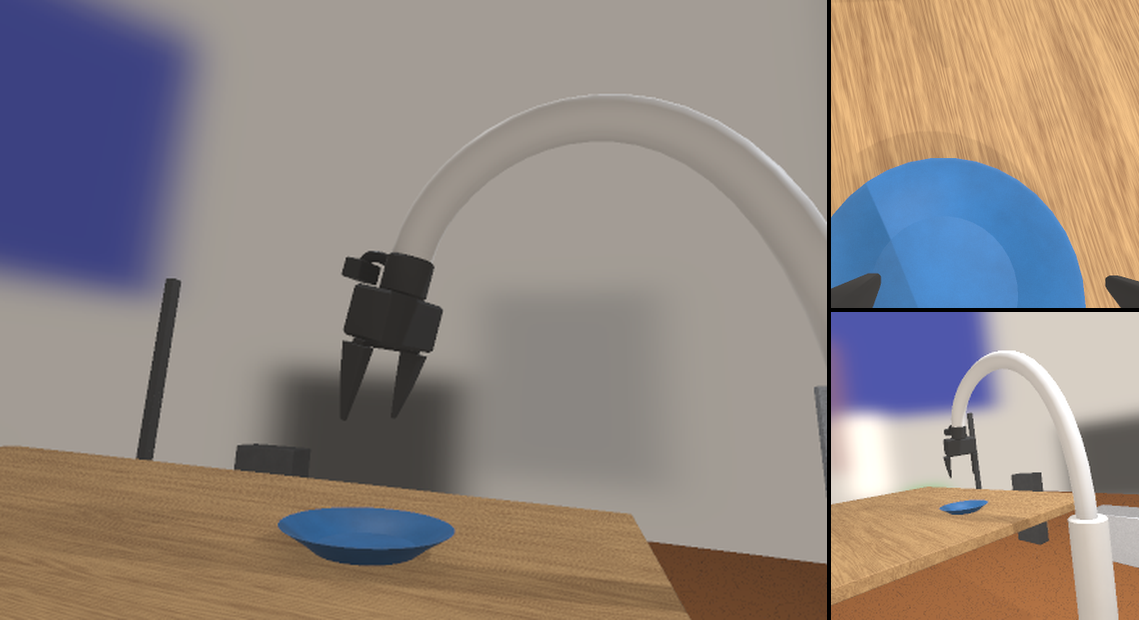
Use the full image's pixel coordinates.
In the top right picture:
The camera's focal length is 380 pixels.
Between the plate near (952, 250) and point (1004, 73), which is further from where the shot was taken? -> point (1004, 73)
depth check: point (913, 264) beyond point (1087, 41)? -> no
Depth to point (888, 209), please. No need to be exact. Don't use digits. -> two hundred sixty-seven millimetres
Point (1065, 1) vs point (837, 186): is the first one farther from the camera? -> yes
